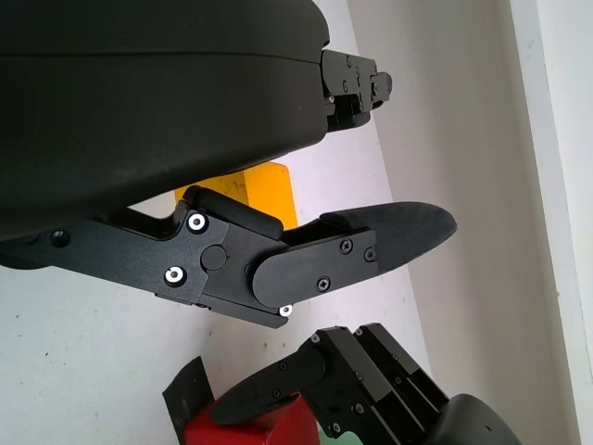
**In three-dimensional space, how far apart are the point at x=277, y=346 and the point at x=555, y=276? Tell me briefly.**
Approximately 74.6 centimeters.

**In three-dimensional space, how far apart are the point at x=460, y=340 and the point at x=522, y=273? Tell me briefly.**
Approximately 18.9 centimeters.

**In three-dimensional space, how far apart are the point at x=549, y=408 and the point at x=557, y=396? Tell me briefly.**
Approximately 3.2 centimeters.

